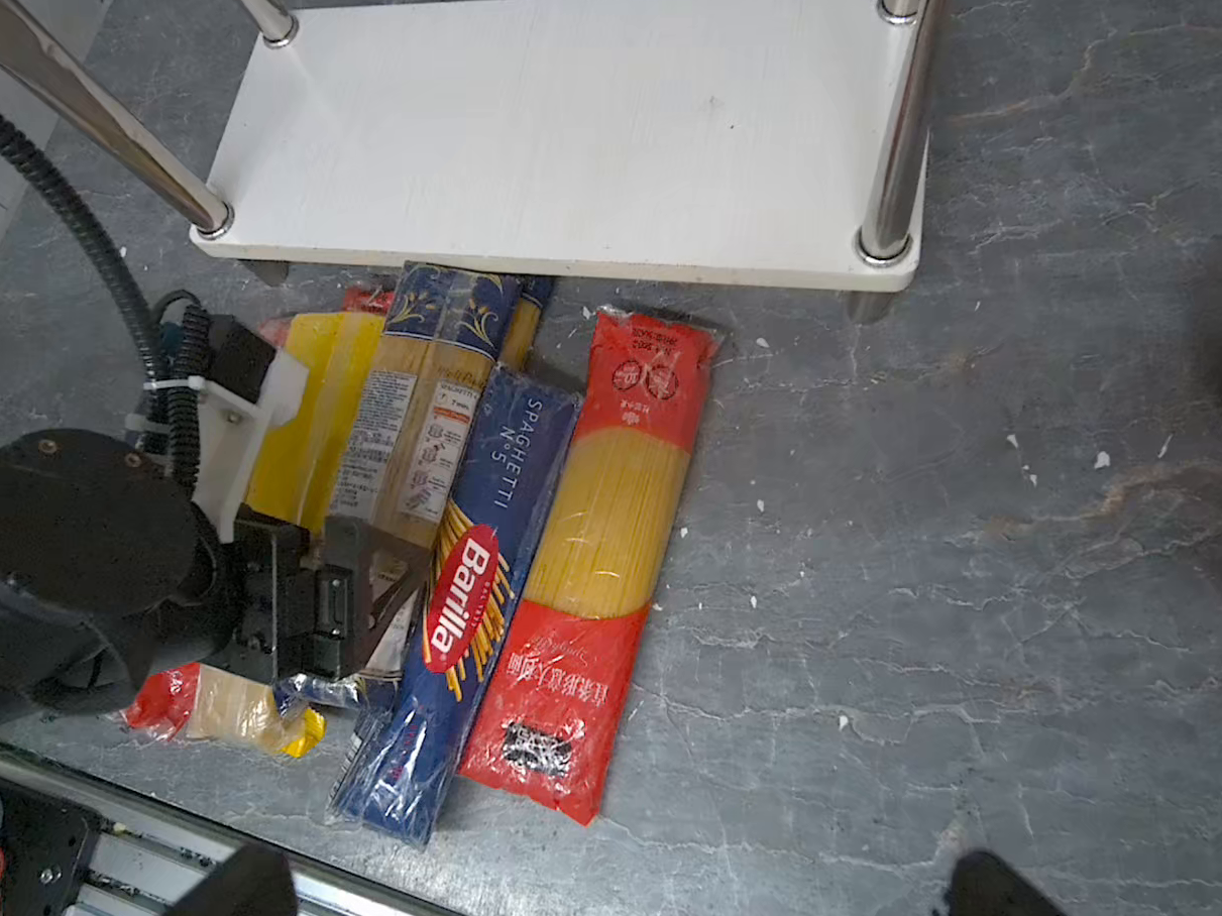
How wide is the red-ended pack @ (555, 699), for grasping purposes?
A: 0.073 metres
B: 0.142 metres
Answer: A: 0.073 metres
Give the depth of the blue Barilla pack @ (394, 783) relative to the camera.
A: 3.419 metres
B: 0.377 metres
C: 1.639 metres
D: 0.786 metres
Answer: B: 0.377 metres
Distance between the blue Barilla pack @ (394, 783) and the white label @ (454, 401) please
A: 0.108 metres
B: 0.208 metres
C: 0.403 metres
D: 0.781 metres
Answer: B: 0.208 metres
